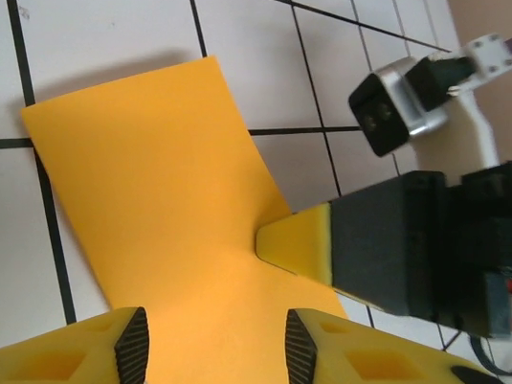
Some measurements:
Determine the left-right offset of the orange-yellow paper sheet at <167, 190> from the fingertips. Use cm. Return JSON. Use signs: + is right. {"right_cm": -2.2}
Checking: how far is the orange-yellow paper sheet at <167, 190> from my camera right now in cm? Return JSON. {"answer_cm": 17.1}
